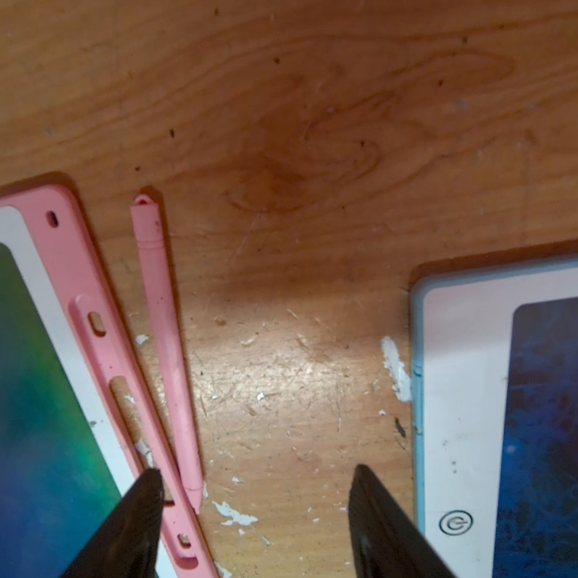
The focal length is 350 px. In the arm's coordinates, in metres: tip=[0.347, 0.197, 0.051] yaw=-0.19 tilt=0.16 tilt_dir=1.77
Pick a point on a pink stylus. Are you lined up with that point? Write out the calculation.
Pink stylus: pixel (146, 221)
Where the gripper would land: (268, 405)
Error right in the picture ≈ -0.039 m
Error up in the picture ≈ 0.063 m
Picture right, in the arm's axes = (cos(yaw), sin(yaw)) = (cos(-0.19), sin(-0.19)) = (0.982, -0.189)
Picture up, in the arm's axes = (-sin(yaw), cos(yaw)) = (0.189, 0.982)
Move = error right · picture right + error up · picture up = -0.039 · (0.982, -0.189) + 0.063 · (0.189, 0.982) = (-0.026, 0.069) m
New position = tip + move = (0.347, 0.197) + (-0.026, 0.069) = (0.321, 0.266) m
Length of the move = √((-0.026)² + 0.069²) = 0.074 m
Lined up (within 0.02 m)? 0.074 ≥ 0.02, so no
